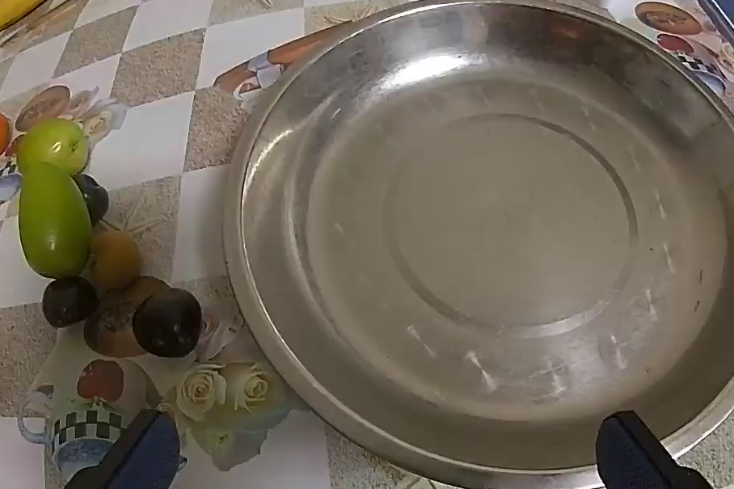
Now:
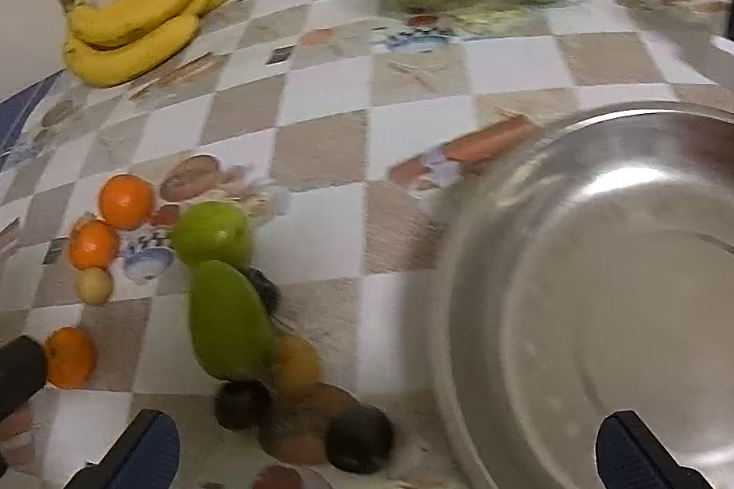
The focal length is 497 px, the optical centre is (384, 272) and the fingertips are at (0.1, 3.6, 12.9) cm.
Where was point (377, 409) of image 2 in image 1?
[187, 293]
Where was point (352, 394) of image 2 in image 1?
[167, 282]
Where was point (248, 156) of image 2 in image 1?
[94, 81]
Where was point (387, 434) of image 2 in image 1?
[194, 315]
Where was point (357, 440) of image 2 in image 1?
[163, 321]
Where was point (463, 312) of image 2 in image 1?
[261, 189]
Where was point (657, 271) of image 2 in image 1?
[474, 151]
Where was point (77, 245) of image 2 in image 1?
out of view
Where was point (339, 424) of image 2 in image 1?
[146, 307]
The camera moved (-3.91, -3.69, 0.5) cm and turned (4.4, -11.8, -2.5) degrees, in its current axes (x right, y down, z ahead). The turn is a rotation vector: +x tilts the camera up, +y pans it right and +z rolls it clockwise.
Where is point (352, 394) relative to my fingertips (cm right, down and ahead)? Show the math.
Same point in image 1: (167, 282)
Lens distortion: large, but it has little effect on this depth
Without the rotation = (167, 282) rotated by (-4.4, 11.8, 2.5) degrees = (279, 312)
Disparity in y = 312 − 394 = -82 px
Pixels from centre = 312 − 272 = 40 px
Depth = (focal length × move down − pixels from centre × move ahead) / disparity = (497 × (-3.69) − 40 × 0.5) / (-82) = (-1833.93 − 20) / (-82) = -1853.93 / (-82) = 22.6 cm
Right of the camera = (x − centre x) × depth / focal length = (352 − 384) × 22.6 / 497 = -1.5 cm
Down from the camera = (y − centre y) × depth / focal length = (394 − 272) × 22.6 / 497 = 5.5 cm
Offset = (right, down, depth) − fingertips = (-1.5, 5.5, 22.6) − (0.1, 3.6, 12.9) = (-1.6, 1.9, 9.7) cm
Between the fingers? no
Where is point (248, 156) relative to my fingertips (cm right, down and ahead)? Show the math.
Same point in image 1: (94, 81)
Lens distortion: too large to triangulate
Depth ≈ 32.0 cm
Right of the camera ≈ -9.1 cm
Down from the camera ≈ -7.8 cm
Offset = (right, down, depth) − fingertips = (-9.1, -7.8, 32.0) − (0.1, 3.6, 12.9) = (-9.2, -11.4, 19.1) cm
Between the fingers? no
